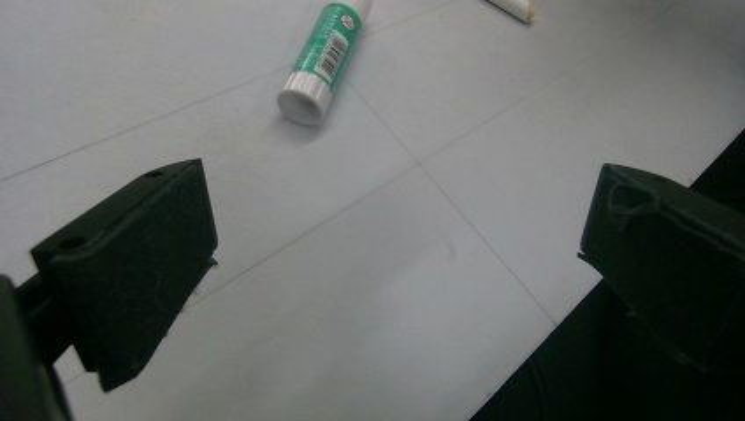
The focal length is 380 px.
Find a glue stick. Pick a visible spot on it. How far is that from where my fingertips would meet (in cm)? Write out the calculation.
Where the fingertips would meet: pixel (389, 194), depth ≈ 10.8 cm
Glue stick: pixel (324, 58), depth ≈ 19.7 cm
Ahead = object depth - fingertip depth = 19.7 - 10.8 = 8.9 cm
Right of the fingertips ≈ -3.0 cm
Down from the fingertips ≈ -7.4 cm
Distance = √(ahead² + right² + down²) = √(8.9² + (-3.0)² + (-7.4)²) = 12.0 cm
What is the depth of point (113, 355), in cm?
6.2
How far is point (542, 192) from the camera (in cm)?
21.9
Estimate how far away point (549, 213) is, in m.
0.213
